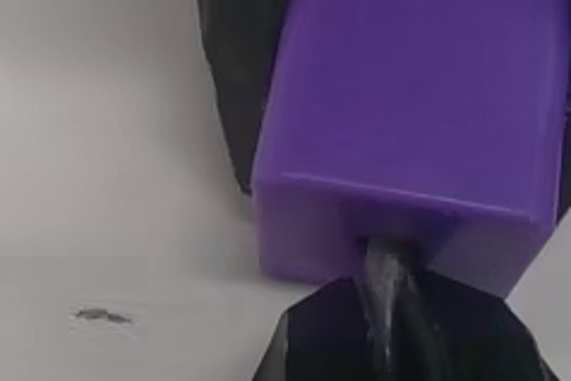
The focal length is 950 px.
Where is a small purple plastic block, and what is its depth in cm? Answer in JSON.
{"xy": [413, 121], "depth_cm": 9.4}
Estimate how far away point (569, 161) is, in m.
0.103
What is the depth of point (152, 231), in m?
0.116
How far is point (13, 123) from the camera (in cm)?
12.1
